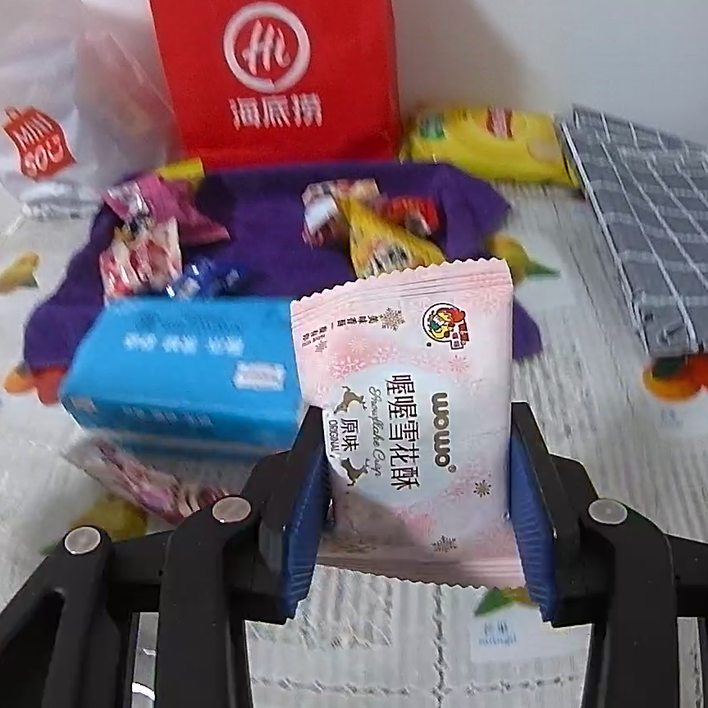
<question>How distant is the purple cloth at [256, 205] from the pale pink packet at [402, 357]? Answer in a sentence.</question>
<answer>The distance of the pale pink packet at [402, 357] from the purple cloth at [256, 205] is about 41.4 centimetres.</answer>
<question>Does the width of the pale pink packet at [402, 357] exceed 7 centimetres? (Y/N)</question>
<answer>N</answer>
